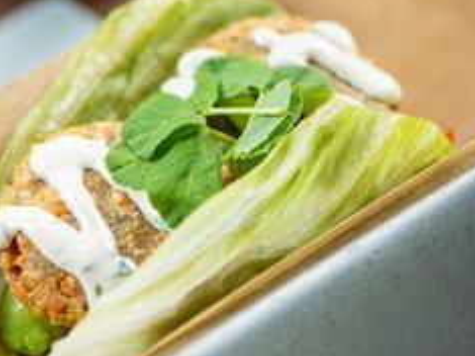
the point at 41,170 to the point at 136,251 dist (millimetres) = 33
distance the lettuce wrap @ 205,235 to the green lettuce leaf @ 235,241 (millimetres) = 9
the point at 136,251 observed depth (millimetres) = 505
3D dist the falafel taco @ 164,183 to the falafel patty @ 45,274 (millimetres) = 38
